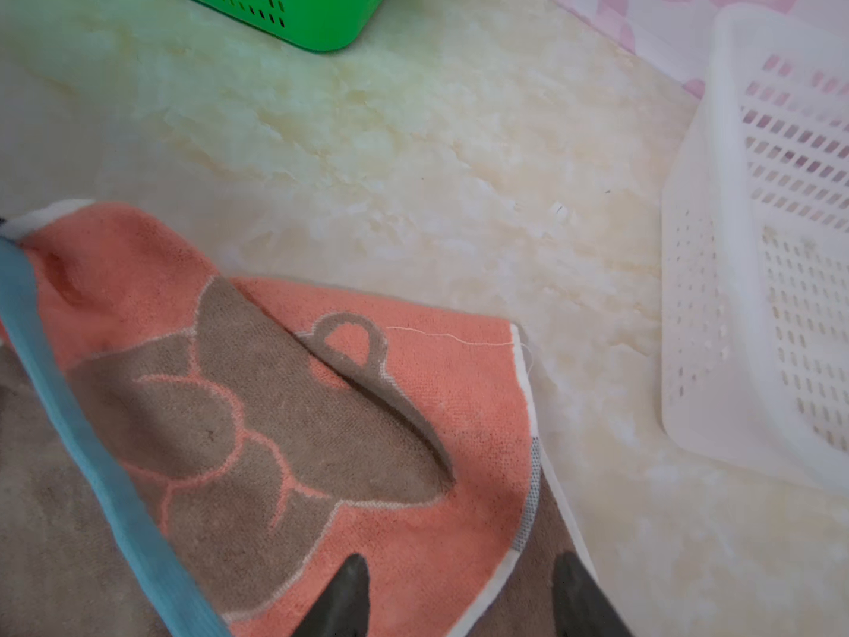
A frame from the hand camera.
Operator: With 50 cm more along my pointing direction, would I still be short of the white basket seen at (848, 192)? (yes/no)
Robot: no
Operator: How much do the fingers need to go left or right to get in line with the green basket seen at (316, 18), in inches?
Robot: Probably 3.6 in left.
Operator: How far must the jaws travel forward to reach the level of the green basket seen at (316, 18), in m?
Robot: 0.278 m in the pointing direction.
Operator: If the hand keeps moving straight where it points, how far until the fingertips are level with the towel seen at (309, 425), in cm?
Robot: About 8.6 cm.
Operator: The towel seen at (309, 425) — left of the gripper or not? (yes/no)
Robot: yes
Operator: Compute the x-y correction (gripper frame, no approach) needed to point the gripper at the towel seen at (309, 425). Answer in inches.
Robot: To center the towel seen at (309, 425) on the tool axis, the gripper moves 2.6 in left and 0.9 in down.
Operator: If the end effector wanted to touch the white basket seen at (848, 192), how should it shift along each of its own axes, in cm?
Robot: Move 29.0 cm right, 5.0 cm up and 24.5 cm forward.
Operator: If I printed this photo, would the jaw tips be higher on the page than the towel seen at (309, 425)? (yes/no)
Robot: No.
